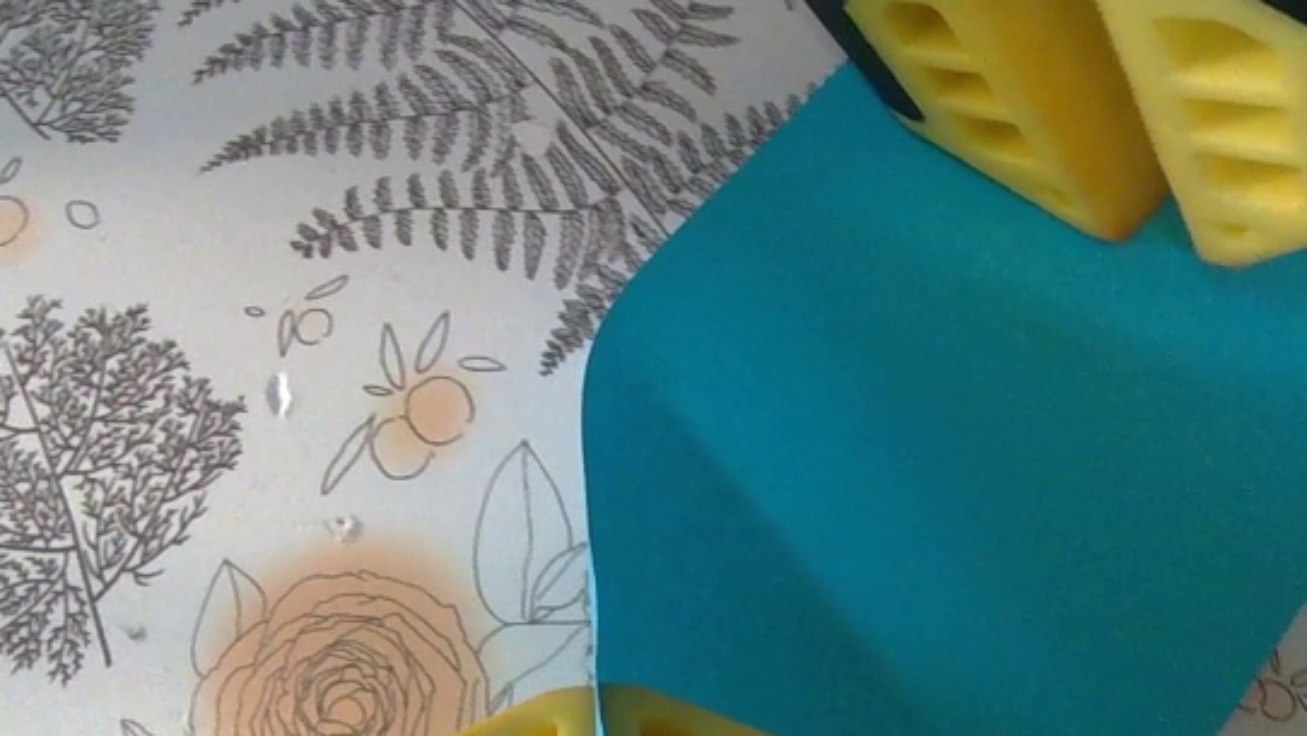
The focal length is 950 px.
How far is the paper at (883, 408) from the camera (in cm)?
13.1
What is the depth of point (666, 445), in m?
0.137
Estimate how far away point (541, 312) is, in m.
0.146
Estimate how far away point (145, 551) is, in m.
0.136
